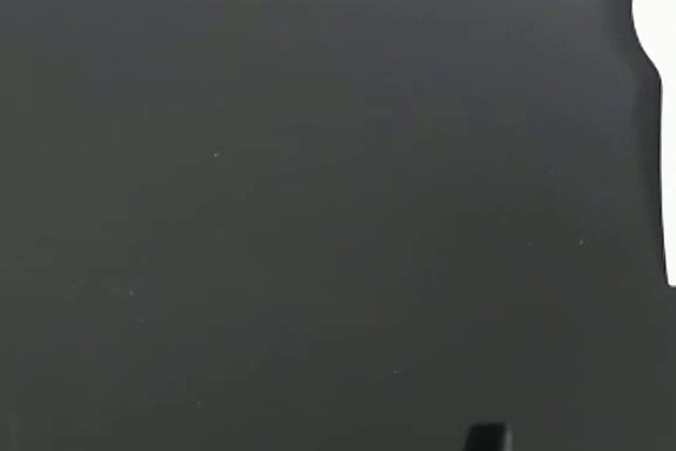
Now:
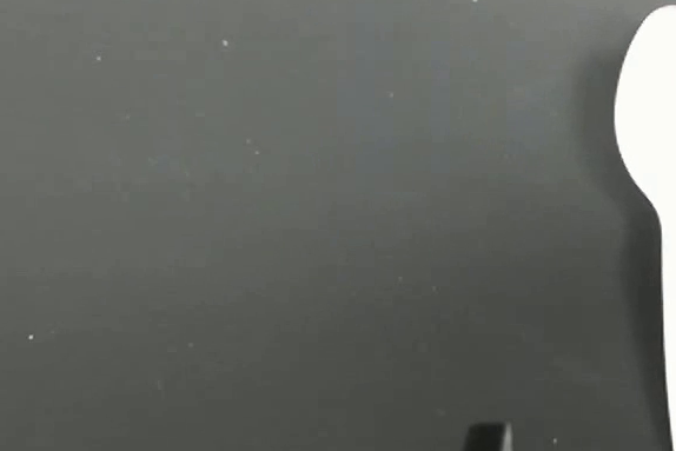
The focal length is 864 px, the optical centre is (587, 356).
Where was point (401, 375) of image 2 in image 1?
[474, 191]
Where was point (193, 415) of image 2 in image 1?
[326, 217]
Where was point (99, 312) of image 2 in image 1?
[263, 139]
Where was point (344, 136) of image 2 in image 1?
[442, 14]
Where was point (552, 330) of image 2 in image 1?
[583, 161]
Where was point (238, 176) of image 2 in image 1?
[366, 41]
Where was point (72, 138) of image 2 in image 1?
[251, 10]
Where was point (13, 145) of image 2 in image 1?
[210, 14]
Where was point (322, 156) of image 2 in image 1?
[425, 28]
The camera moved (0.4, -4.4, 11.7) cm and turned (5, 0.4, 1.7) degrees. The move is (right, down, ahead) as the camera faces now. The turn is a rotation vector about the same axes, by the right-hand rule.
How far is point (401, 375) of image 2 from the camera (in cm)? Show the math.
In image 1: (474, 191)
Lens distortion: small
Without the rotation = (474, 191) rotated by (-5, -0.4, -1.7) degrees = (466, 271)
Parallax in y = 271 - 375 = -104 px
Pixels from centre = 271 - 356 = -85 px
Depth = (focal length × move down - pixels from centre × move ahead) / parallax = (864 × (-4.4) - (-85) × 11.7) / (-104) = (-3801.6 - (-994.5)) / (-104) = -2807.1 / (-104) = 27.0 cm
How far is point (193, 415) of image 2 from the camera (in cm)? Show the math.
In image 1: (326, 217)
Lens distortion: small
Without the rotation = (326, 217) rotated by (-5, -0.4, -1.7) degrees = (319, 301)
Parallax in x = 319 - 193 = 126 px
Pixels from centre = 319 - 587 = -268 px
Depth = (focal length × move right - pixels from centre × move ahead) / parallax = (864 × 0.4 - (-268) × 11.7) / 126 = (345.6 - (-3135.6)) / 126 = 3481.2 / 126 = 27.6 cm
